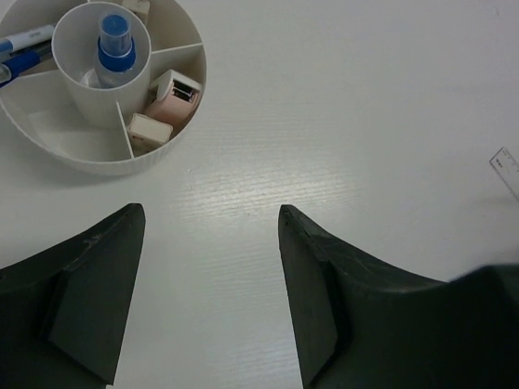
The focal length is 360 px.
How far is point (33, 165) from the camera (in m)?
0.315
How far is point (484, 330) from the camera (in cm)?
3.7
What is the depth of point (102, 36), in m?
0.202
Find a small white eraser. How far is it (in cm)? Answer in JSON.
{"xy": [139, 6], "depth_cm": 28.2}
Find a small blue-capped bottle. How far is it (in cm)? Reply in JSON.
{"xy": [116, 55], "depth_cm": 21.8}
